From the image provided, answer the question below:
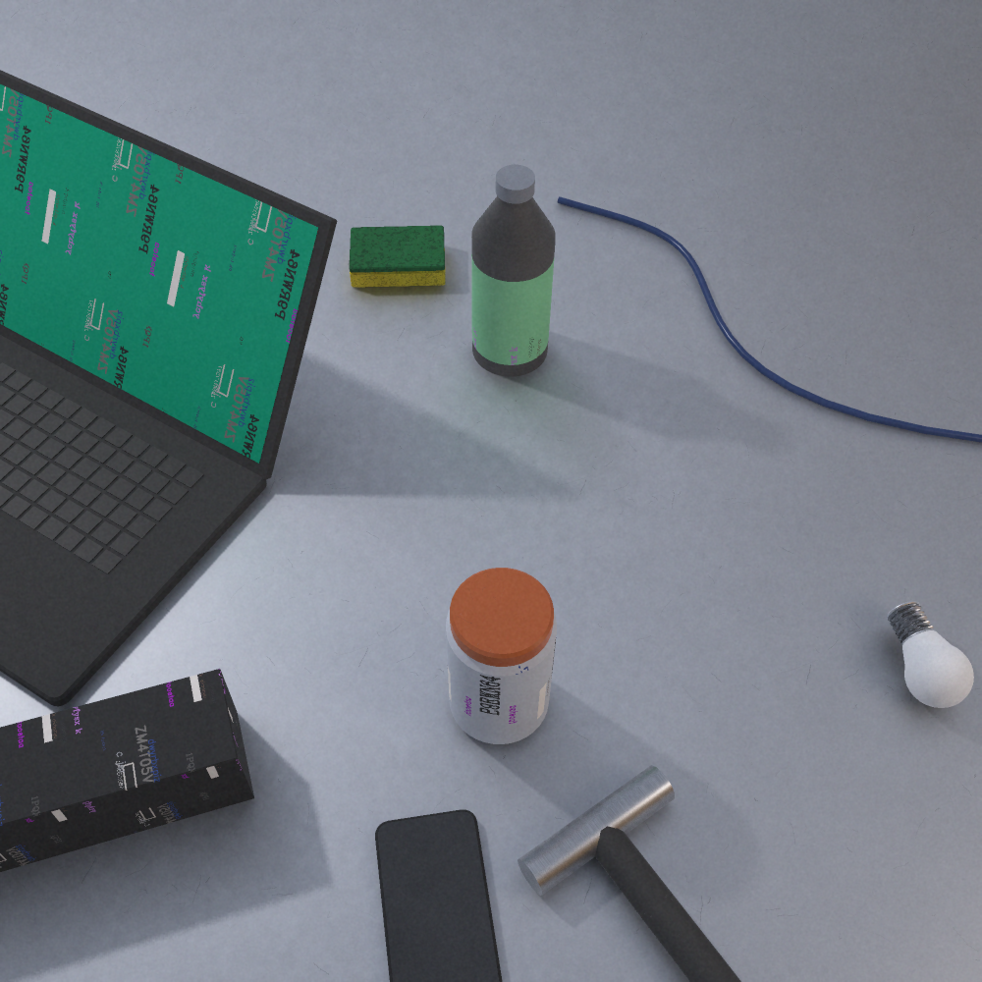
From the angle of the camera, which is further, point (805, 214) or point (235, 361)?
point (805, 214)

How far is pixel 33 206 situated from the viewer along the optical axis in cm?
95.6

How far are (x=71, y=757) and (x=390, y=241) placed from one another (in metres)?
0.555

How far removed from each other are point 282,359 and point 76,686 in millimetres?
283

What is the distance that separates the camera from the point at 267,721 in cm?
81.0

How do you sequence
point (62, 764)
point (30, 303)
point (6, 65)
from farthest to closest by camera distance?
point (6, 65) > point (30, 303) > point (62, 764)

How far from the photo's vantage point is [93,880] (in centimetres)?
74.3

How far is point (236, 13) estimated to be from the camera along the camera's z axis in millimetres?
1329

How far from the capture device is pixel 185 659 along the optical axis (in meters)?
0.838

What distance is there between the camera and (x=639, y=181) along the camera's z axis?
115.9 centimetres

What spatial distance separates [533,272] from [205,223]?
0.257m

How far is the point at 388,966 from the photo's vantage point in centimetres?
70.7

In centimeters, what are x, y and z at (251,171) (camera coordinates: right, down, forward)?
(-24.2, -32.3, 116.2)

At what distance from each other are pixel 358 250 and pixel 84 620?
1.381 feet

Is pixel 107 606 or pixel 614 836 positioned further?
pixel 107 606

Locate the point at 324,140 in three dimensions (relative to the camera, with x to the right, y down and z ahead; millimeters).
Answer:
(-173, -363, 1192)

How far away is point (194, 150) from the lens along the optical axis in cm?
118.1
